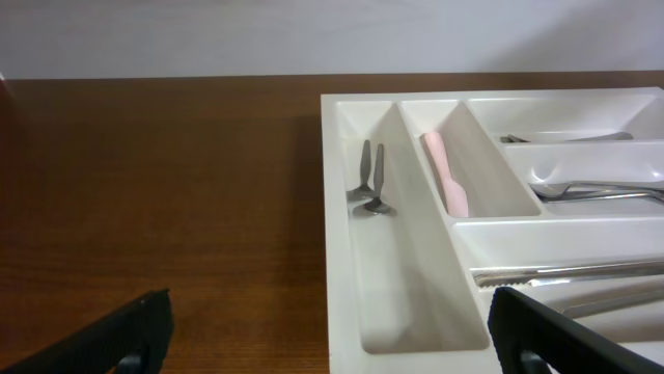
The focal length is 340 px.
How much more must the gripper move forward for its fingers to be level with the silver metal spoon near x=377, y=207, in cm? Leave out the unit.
21.9
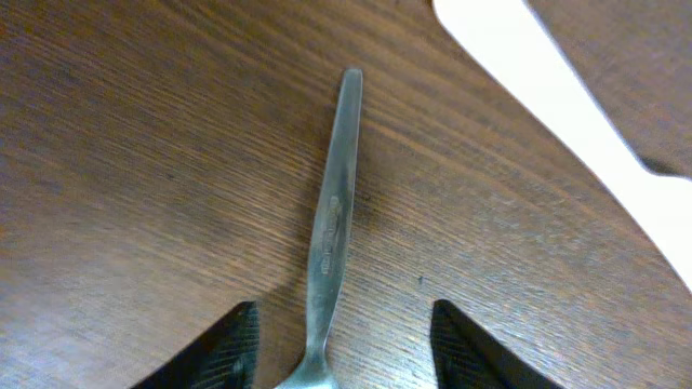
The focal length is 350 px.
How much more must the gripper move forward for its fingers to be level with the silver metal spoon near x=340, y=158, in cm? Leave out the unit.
3.9
